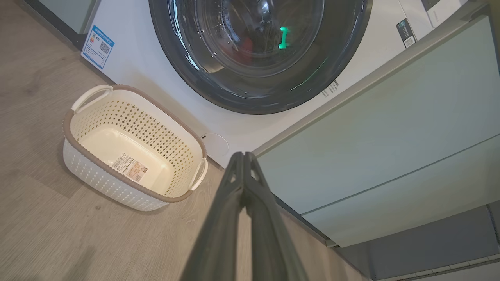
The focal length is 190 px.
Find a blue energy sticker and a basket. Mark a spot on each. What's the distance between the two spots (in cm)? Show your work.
Blue energy sticker: pixel (98, 48), depth ≈ 54.5 cm
Basket: pixel (134, 152), depth ≈ 55.4 cm
Difference across the image ≈ 32.4 cm
Depth difference = 55.4 - 54.5 = 0.9 cm
Total distance = √(difference across the image² + depth difference²) = √(32.4² + 0.9²) = 32.4 cm
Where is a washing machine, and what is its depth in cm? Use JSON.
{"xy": [242, 63], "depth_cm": 52.2}
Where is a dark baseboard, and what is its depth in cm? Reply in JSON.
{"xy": [77, 38], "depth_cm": 54.7}
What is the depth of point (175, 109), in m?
0.632
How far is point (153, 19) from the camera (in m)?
0.453
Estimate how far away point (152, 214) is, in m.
0.505
